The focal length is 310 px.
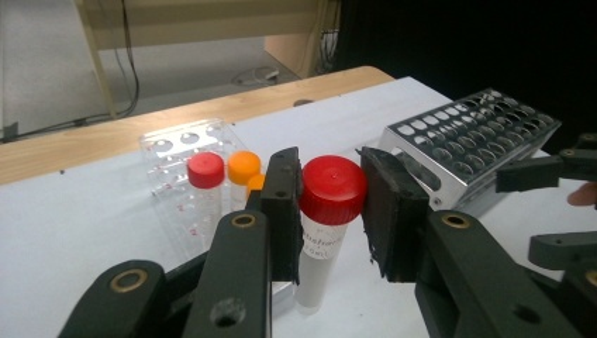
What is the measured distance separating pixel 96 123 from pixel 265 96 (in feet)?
4.269

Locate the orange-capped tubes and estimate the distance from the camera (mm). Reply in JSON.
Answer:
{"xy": [244, 169], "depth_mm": 184}

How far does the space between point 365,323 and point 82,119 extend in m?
1.677

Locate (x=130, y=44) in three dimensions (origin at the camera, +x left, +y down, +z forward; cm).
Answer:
(70.6, -52.5, 127.6)

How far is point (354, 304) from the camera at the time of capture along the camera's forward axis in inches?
10.08

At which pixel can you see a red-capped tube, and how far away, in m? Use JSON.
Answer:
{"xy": [206, 180], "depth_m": 0.171}

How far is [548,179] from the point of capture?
0.714 feet

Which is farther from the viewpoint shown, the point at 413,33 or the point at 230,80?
the point at 230,80

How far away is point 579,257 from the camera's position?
0.164 metres

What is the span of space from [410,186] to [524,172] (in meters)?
0.195

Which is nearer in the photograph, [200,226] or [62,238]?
[200,226]

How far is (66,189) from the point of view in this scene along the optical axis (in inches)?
11.89

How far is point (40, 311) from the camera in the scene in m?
0.220

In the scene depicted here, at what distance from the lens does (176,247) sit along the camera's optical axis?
0.273m

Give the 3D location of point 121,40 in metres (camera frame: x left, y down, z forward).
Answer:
(0.742, -0.543, 1.276)

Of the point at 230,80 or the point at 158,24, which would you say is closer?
the point at 158,24

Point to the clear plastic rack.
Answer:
[172,151]

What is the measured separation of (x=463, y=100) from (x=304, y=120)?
0.218m

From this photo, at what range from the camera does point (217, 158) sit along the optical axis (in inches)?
7.03

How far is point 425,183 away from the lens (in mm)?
316

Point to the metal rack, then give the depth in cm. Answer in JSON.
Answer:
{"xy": [468, 138], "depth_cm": 33.4}
